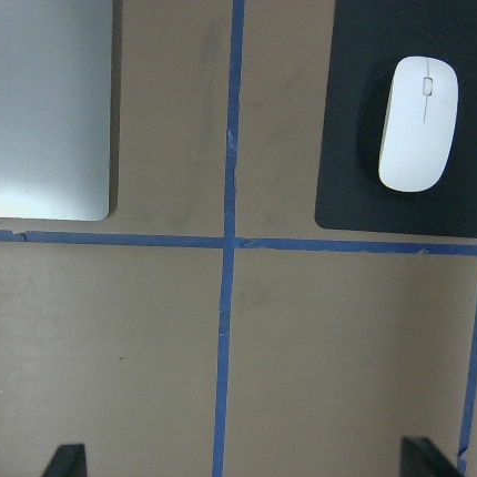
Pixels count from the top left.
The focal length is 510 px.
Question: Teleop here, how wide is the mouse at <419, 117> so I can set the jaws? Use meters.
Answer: 0.06 meters.

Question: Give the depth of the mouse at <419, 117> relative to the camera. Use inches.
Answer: 17 inches.

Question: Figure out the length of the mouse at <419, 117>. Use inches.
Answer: 4 inches.

